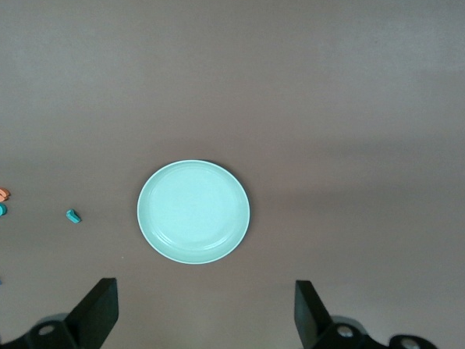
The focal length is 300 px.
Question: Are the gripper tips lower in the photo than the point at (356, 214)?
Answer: yes

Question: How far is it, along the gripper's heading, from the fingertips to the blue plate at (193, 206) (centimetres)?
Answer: 38.7 centimetres

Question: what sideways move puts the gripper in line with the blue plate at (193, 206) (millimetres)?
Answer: left 51 millimetres

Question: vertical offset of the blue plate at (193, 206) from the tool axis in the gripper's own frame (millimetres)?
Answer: down 39 millimetres

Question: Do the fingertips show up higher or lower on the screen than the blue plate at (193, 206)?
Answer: lower

